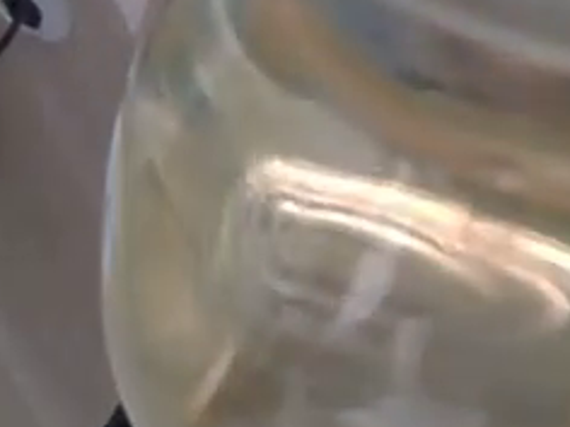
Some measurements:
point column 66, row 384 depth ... 41.2 cm.
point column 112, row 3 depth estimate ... 55.8 cm.
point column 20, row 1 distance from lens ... 48.9 cm.
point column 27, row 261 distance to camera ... 42.5 cm.
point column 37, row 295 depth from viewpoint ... 42.0 cm.
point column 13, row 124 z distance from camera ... 45.1 cm.
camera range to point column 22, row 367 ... 39.5 cm.
